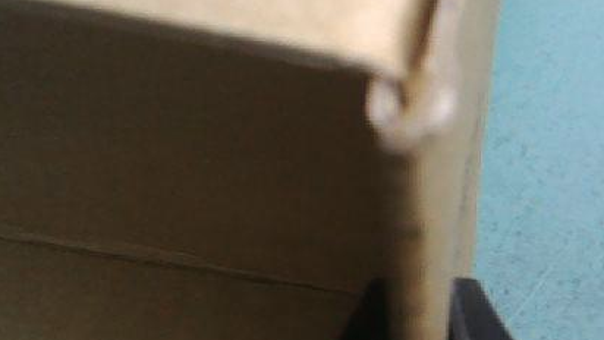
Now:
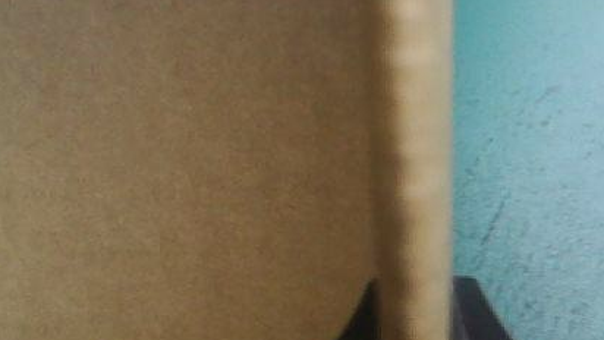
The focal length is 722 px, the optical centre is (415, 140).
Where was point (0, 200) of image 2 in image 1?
out of view
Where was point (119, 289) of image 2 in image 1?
out of view
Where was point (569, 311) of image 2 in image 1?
hidden
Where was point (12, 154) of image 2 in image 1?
out of view
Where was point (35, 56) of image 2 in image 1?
out of view
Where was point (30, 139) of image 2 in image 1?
out of view
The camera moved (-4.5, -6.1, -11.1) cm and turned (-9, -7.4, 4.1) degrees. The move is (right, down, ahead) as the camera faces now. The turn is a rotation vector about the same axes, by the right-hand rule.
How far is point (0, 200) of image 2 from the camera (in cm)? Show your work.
Match in image 1: out of view, so can't triangulate
Depth: about 19.2 cm
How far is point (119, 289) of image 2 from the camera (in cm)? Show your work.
Match in image 1: out of view, so can't triangulate
Depth: about 19.7 cm
